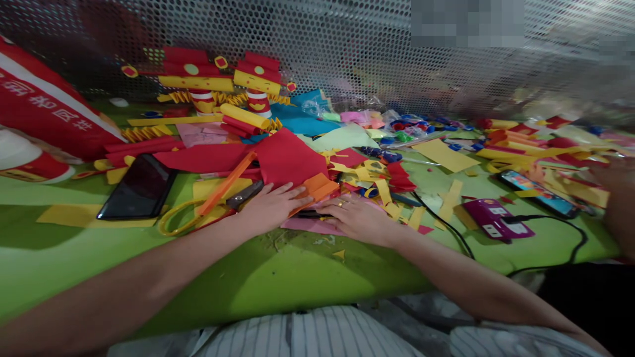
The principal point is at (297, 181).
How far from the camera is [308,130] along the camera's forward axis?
1.404ft

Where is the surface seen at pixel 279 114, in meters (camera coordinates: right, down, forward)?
(-0.055, -0.264, 0.465)

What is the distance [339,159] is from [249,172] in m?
0.214

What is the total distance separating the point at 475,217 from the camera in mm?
322

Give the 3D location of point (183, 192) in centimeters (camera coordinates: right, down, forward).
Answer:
(-20.6, 2.8, 28.2)

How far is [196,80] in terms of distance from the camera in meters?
0.350

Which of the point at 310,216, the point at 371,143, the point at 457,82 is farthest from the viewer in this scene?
the point at 457,82

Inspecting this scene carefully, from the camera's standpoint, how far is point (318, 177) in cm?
32.4

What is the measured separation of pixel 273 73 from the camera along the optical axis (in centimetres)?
37.8

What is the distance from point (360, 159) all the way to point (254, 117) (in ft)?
0.939

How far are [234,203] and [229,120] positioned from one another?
0.281 meters

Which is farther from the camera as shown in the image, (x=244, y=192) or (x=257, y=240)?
(x=244, y=192)

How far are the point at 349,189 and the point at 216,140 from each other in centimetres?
34.1

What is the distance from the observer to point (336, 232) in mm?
263

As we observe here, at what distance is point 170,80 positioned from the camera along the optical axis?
0.342 m

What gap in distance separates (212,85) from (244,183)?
1.042 feet

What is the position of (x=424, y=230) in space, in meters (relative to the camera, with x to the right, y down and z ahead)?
(0.240, 0.122, 0.295)

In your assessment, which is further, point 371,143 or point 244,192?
point 371,143

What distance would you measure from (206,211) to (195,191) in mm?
67

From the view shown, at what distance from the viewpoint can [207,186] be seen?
0.965 feet

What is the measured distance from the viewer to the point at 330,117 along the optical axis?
44.3 centimetres

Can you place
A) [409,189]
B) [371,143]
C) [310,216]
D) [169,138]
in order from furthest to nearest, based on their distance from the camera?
1. [371,143]
2. [169,138]
3. [409,189]
4. [310,216]

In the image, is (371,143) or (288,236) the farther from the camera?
(371,143)
